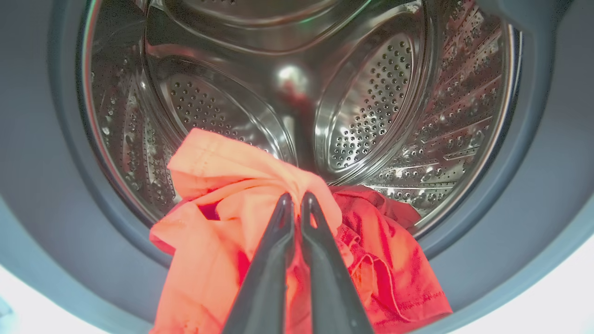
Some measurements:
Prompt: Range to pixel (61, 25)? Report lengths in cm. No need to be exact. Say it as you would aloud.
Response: Thirteen centimetres

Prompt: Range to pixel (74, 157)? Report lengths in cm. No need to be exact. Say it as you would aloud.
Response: Seventeen centimetres

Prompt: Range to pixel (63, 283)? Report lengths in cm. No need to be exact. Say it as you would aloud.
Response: Fourteen centimetres

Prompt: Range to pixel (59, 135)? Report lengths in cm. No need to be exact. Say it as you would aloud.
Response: Sixteen centimetres

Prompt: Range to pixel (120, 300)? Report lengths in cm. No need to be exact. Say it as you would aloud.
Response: Sixteen centimetres

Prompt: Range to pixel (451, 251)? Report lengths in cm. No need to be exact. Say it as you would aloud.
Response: Seventeen centimetres

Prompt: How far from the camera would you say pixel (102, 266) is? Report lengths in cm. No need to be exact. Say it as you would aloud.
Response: Seventeen centimetres

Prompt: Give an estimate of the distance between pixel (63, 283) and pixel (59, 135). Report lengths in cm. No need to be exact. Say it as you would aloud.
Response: Ten centimetres

